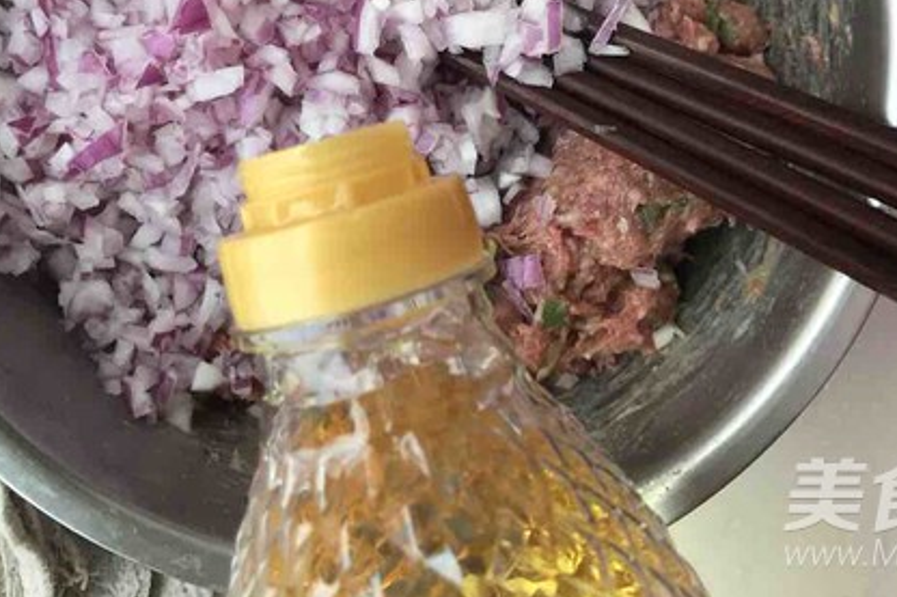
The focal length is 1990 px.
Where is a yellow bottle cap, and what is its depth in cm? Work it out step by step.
Location: (343, 229)
Opposite edges: (223, 266), (466, 195)
Size in the image = √((466 − 223)² + (266 − 195)²) = 253 px
Real size ≈ 4.0 cm
Depth = focal length × real size ÷ size in the image = 1990 × 4.0 ÷ 253 = 31.5 cm
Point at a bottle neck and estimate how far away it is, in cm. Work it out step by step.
Location: (384, 345)
Opposite edges: (268, 369), (492, 324)
Size in the image = √((492 − 268)² + (369 − 324)²) = 228 px
Real size ≈ 3.9 cm
Depth = focal length × real size ÷ size in the image = 1990 × 3.9 ÷ 228 = 34.0 cm
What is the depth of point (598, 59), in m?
0.418
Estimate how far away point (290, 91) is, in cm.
42.6
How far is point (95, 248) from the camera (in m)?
0.430
